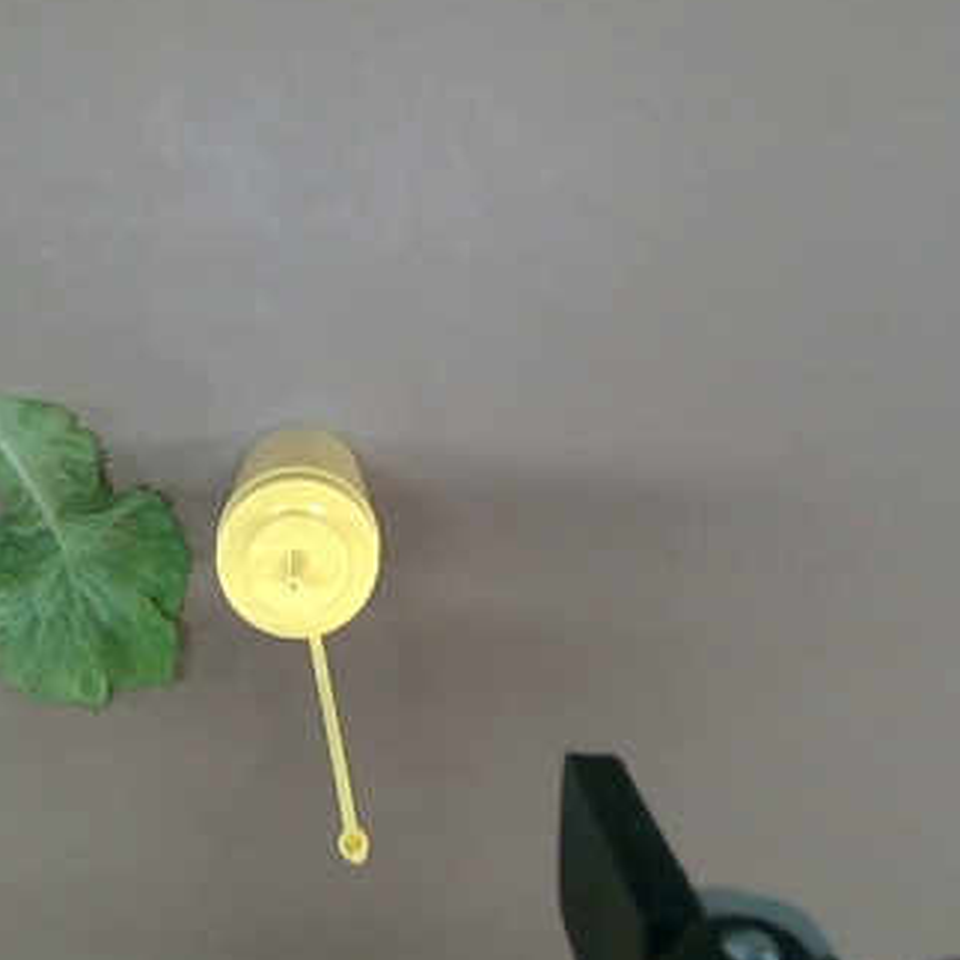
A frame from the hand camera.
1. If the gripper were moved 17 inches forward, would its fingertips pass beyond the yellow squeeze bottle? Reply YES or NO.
YES.
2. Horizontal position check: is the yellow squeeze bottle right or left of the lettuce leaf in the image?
right
